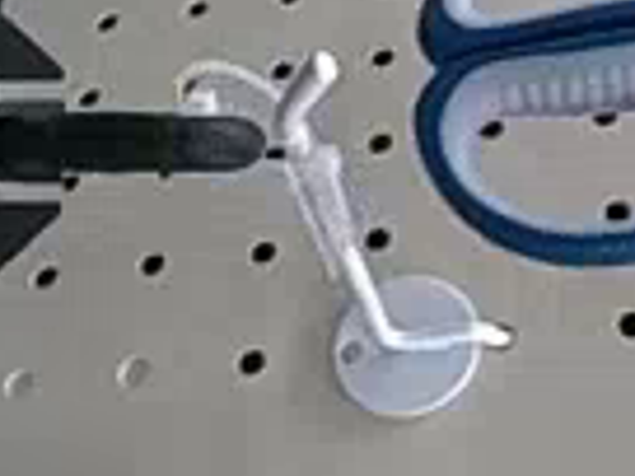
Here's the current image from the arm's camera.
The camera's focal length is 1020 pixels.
Q1. In this picture, how far from the camera is the spot at pixel (x=576, y=184)? No need to be exact. Tell me briefly.
A1. 0.24 metres.

Q2. Tell me how far into the scene the spot at pixel (x=329, y=305) sits, measured from the camera. No need to be exact. Tell me briefly.
A2. Close to 0.24 metres.

Q3. Can you see whether the spot at pixel (x=100, y=329) or the spot at pixel (x=529, y=464) is farther from the camera? Tell me briefly.
A3. Probably the spot at pixel (x=100, y=329).

